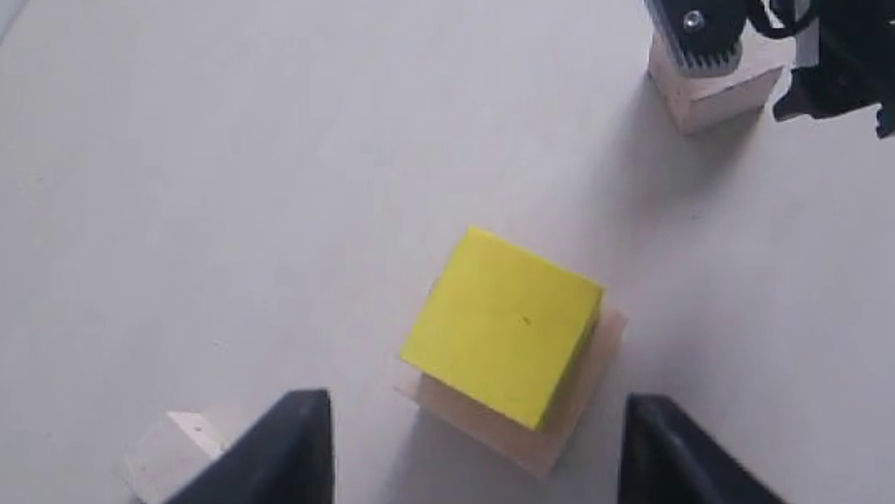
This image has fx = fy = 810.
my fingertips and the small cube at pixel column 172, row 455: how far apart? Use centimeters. 34.2
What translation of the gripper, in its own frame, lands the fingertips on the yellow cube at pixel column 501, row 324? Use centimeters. right: 0.8 / down: 6.8 / forward: 17.6
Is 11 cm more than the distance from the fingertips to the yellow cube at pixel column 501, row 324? No
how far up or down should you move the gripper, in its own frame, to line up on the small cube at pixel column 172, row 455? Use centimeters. down: 17.7
